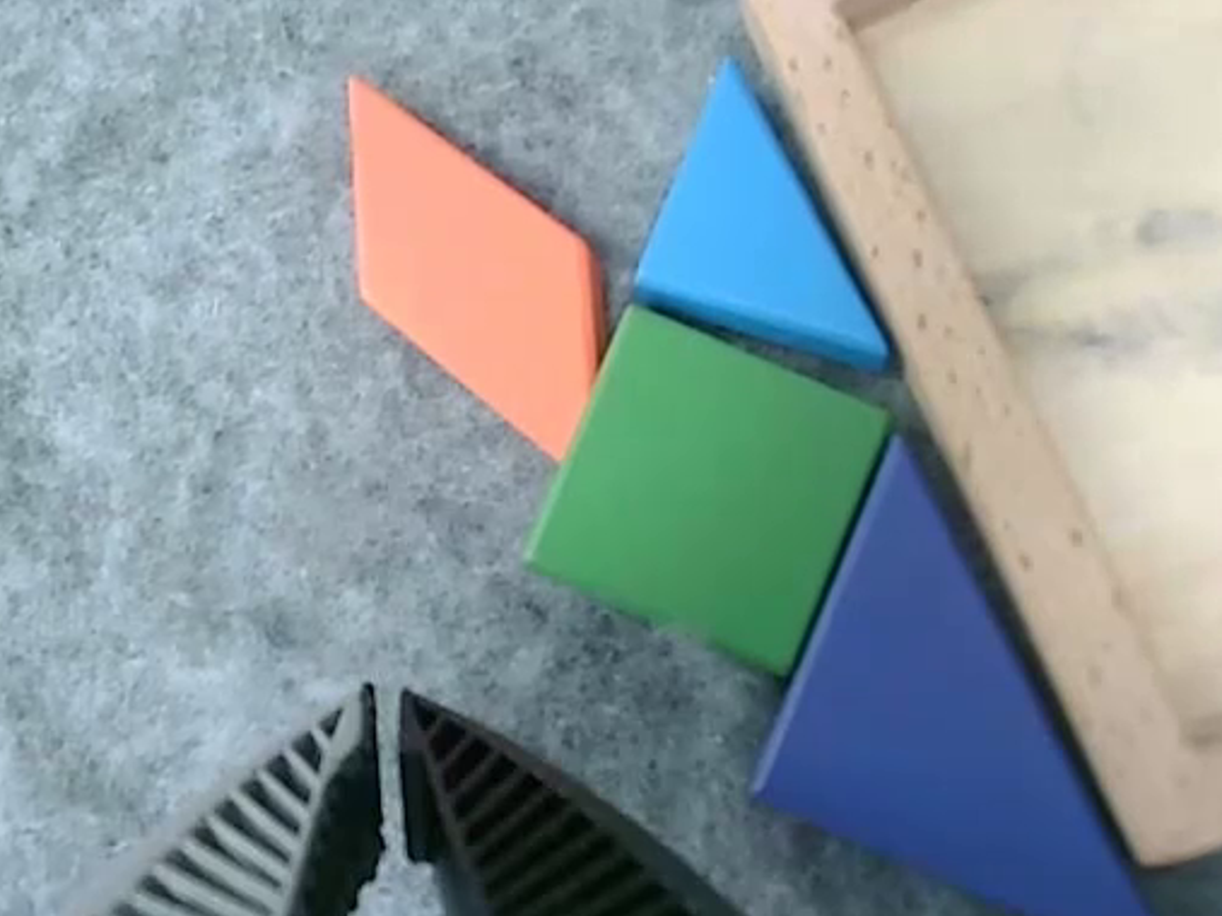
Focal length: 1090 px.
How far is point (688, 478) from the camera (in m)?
0.122
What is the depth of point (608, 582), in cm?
12.3
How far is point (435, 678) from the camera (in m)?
0.137
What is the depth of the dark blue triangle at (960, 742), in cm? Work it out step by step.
True size ≈ 2.7 cm
Edges: (813, 821), (1043, 699)
Apparent size = sqrt((1043 - 813)^2 + (821 - 699)^2) = 260 px
Depth = focal length * true size / apparent size = 1090 * 2.7 / 260 = 11.3 cm
